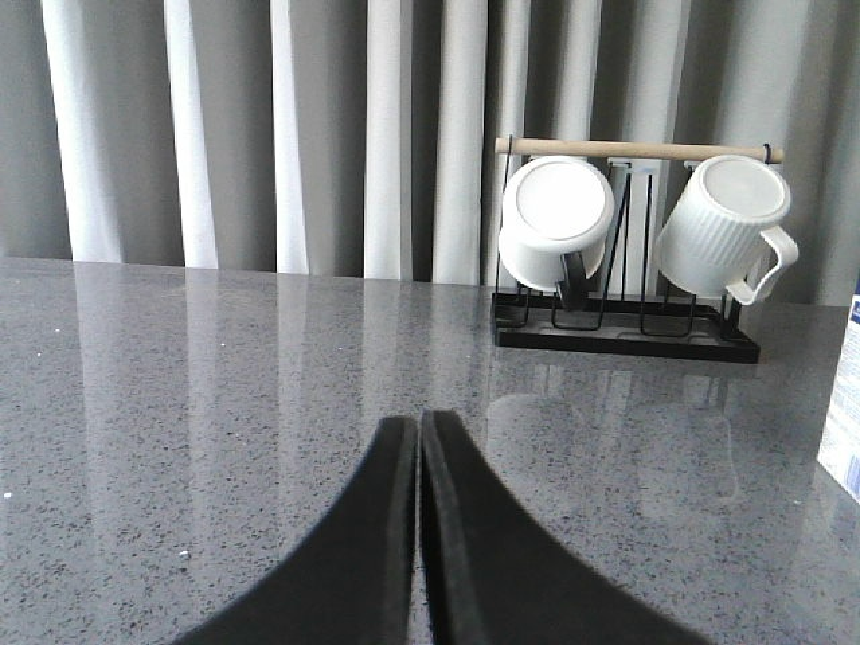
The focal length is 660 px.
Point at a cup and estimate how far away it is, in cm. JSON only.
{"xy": [720, 229], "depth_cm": 51.6}
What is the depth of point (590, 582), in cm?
6.7
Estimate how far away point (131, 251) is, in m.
0.826
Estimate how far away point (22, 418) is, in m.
0.425
